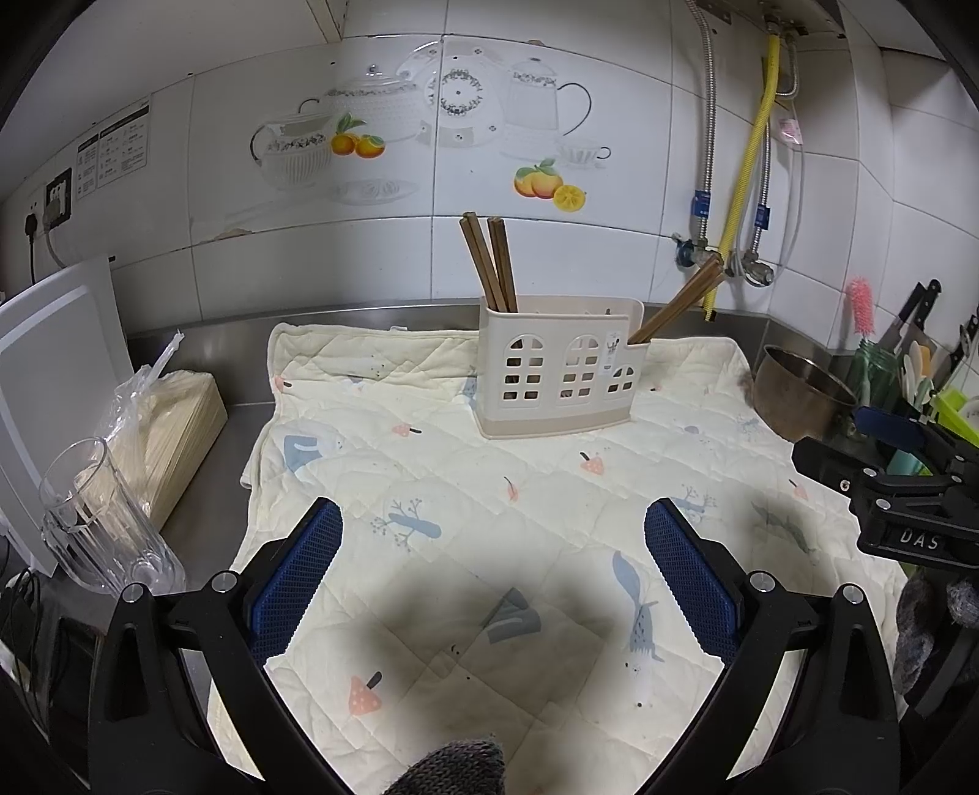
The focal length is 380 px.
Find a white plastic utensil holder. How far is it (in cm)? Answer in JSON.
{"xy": [558, 366], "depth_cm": 38.0}
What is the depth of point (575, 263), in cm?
49.2
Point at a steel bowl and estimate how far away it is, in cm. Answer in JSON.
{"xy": [800, 401], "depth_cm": 39.1}
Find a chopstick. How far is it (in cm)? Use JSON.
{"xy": [497, 230], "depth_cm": 27.6}
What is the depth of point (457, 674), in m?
0.19
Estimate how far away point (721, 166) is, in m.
0.44
